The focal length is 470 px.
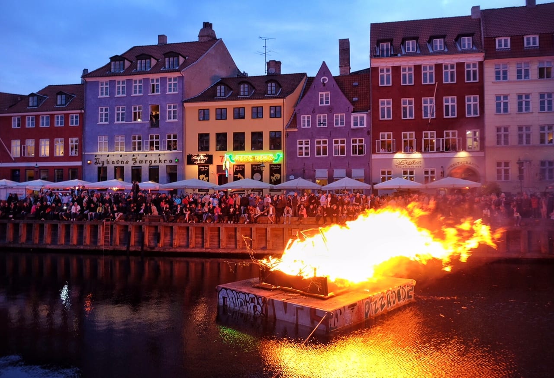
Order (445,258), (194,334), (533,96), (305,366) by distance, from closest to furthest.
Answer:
(305,366) < (194,334) < (445,258) < (533,96)

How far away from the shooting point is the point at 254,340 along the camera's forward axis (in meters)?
16.4

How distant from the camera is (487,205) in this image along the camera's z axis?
31.2 m

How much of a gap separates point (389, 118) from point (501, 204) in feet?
76.1

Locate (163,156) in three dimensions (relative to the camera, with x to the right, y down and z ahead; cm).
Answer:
(-1412, -408, 5856)

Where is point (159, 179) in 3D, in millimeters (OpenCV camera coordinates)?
(-14737, -1217, 58656)

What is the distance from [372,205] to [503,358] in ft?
63.2

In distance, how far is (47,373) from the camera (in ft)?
45.7

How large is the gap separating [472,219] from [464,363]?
18.6 meters

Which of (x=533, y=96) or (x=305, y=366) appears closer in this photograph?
(x=305, y=366)

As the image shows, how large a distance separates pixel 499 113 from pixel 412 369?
43.7m

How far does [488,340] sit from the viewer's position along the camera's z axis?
16.2 meters

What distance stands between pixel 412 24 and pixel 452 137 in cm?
1501

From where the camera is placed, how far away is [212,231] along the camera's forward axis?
35031mm

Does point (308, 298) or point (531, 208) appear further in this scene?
point (531, 208)

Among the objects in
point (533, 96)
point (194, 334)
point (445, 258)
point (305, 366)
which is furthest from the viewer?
point (533, 96)

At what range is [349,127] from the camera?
175 ft

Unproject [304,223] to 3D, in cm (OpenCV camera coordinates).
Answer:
(188, 243, 3269)

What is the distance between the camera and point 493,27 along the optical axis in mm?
51562

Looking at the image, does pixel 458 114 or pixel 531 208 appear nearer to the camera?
pixel 531 208

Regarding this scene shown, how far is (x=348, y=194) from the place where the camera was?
37844 mm

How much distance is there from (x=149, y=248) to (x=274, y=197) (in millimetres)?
10226

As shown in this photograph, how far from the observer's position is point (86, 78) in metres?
61.9
